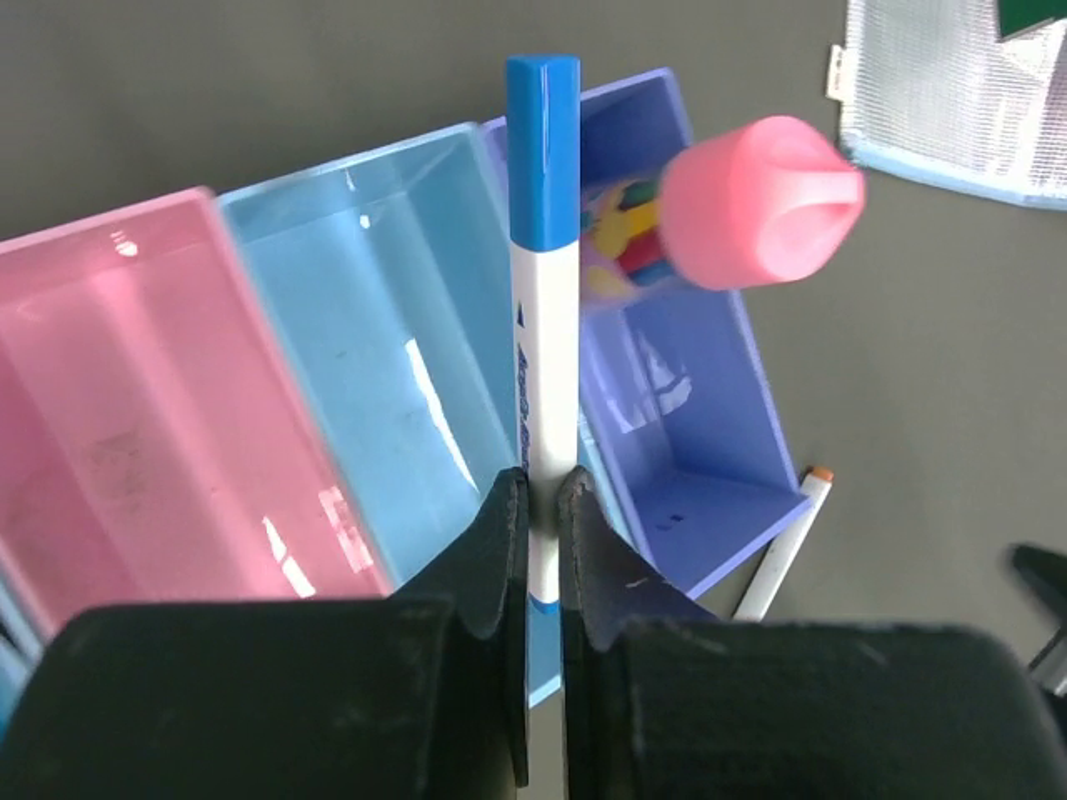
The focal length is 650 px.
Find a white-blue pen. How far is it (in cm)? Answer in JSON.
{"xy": [542, 82], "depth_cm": 9.4}
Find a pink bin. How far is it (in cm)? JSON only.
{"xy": [169, 474], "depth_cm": 21.7}
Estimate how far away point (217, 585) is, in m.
0.226
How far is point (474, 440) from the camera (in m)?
0.262
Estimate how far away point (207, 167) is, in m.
0.218
